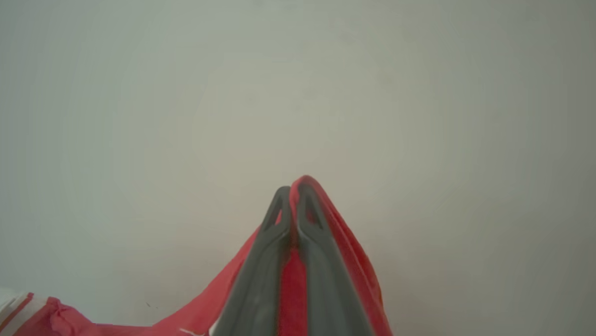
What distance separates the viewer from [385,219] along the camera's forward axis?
1.185 feet

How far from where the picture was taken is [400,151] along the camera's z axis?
0.357 metres

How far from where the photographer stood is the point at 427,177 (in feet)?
1.122

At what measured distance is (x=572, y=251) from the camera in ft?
0.749

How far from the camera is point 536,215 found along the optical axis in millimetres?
256

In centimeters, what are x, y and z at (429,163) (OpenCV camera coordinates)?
(18.6, -0.7, 34.2)

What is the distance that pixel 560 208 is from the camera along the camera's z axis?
0.239m

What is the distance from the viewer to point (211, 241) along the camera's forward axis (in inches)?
19.61

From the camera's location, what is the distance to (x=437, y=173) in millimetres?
338

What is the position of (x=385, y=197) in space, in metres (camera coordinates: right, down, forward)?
(0.132, 0.043, 0.362)

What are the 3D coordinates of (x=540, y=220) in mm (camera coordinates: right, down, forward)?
(268, 58, 251)

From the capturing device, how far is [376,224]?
36.5 cm
